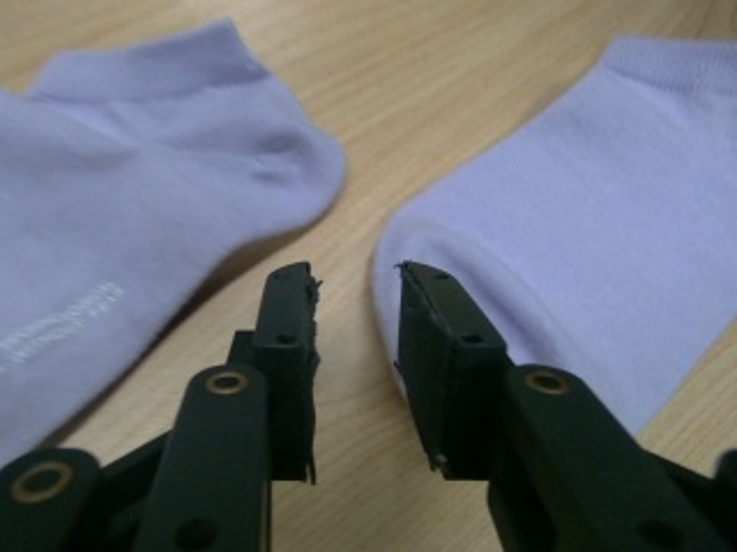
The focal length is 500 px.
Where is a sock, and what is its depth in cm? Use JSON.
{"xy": [606, 228], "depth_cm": 15.1}
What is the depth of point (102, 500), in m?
0.060
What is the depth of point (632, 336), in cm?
13.7
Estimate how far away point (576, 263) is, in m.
0.145
